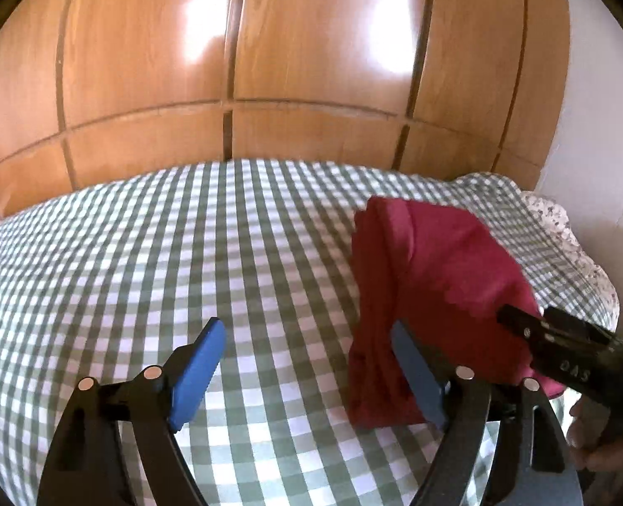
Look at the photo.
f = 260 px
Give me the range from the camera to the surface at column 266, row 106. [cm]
46.5 cm

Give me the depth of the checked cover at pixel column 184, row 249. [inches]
11.6 in

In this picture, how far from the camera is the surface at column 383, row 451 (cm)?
13.6 cm

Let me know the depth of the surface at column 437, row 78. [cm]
46.5 cm

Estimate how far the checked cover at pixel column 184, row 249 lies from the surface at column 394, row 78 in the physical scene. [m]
0.549 m

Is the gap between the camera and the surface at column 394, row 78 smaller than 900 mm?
Yes

